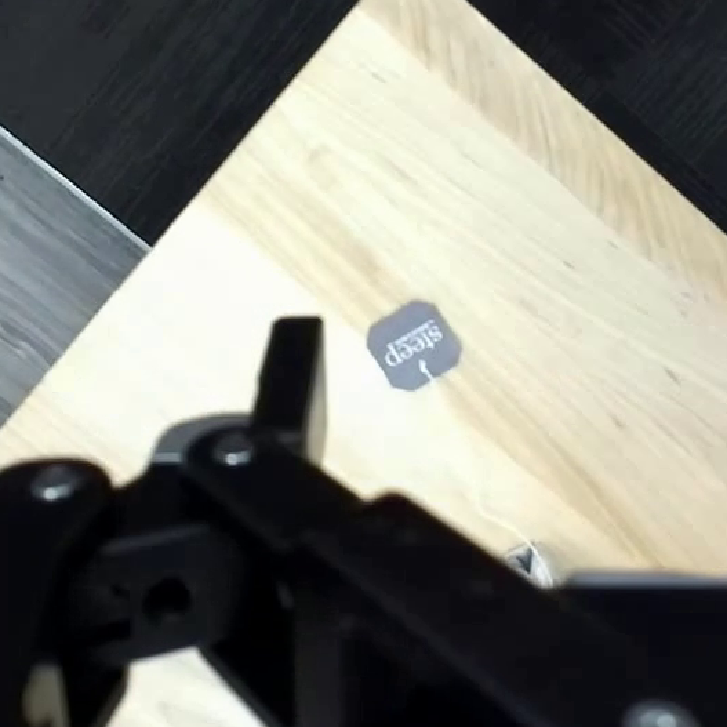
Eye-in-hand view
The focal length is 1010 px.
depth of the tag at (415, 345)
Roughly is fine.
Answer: 35 cm
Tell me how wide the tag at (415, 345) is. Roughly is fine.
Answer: 3 cm
